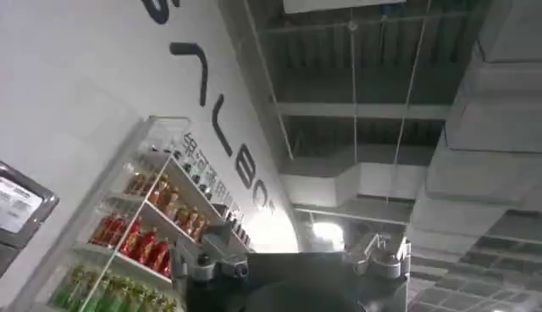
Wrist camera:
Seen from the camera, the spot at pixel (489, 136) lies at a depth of 3.17 m.
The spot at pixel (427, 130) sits 4.60 m from the camera.
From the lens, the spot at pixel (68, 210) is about 1.64 m away.
